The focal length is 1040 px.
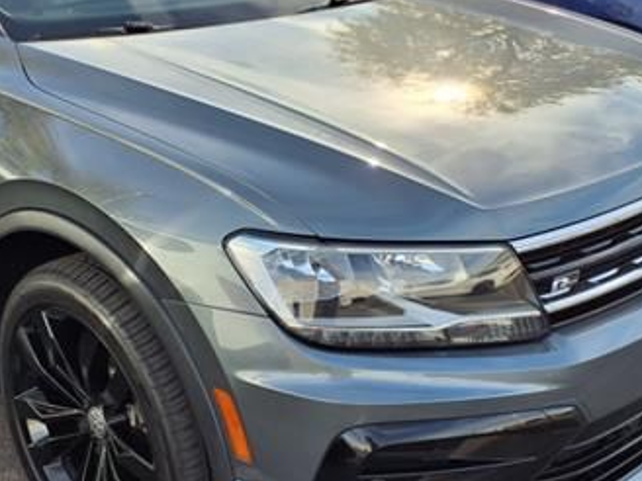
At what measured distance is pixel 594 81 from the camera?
8.50 ft

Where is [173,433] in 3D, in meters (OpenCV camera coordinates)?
(-0.31, 0.40, 2.15)

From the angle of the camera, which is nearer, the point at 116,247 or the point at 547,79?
the point at 116,247

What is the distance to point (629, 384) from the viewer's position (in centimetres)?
213

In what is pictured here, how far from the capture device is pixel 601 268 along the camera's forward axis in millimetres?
2164

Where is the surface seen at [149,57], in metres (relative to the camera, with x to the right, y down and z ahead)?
(-0.41, -0.44, 2.49)

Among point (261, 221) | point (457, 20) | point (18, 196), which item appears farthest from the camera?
point (457, 20)

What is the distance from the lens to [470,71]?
2.58m

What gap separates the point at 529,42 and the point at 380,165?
974 mm

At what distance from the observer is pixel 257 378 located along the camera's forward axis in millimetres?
1975

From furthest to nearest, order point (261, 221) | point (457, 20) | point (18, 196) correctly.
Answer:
point (457, 20) → point (18, 196) → point (261, 221)

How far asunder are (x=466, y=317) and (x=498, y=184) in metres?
0.28

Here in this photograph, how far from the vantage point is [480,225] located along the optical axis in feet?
6.57

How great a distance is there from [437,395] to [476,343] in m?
0.13

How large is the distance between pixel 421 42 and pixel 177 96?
80 cm

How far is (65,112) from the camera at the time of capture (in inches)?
91.7

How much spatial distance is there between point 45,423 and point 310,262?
1.03 meters

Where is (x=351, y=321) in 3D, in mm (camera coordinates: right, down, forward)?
(55, 151, 1963)

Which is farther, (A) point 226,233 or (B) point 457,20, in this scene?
(B) point 457,20

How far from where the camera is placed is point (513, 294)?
2.02 m

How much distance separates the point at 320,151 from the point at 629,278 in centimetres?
68

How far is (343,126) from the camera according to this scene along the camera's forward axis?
2.21 metres

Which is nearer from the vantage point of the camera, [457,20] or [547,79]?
[547,79]
